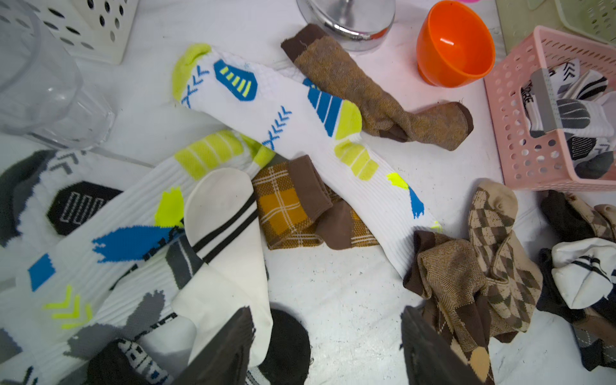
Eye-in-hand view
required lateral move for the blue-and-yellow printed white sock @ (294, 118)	left
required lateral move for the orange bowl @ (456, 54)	right
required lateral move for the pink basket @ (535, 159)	right
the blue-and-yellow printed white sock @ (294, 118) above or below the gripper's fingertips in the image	above
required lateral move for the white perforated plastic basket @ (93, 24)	left
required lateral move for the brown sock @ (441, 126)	right
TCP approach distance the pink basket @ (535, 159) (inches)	8.7
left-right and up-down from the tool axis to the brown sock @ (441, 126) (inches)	right by 6.4; up by 1.3
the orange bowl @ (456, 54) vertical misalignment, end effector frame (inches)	up by 4.6
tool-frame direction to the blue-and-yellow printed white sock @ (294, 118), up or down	up
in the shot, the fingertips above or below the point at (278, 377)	above
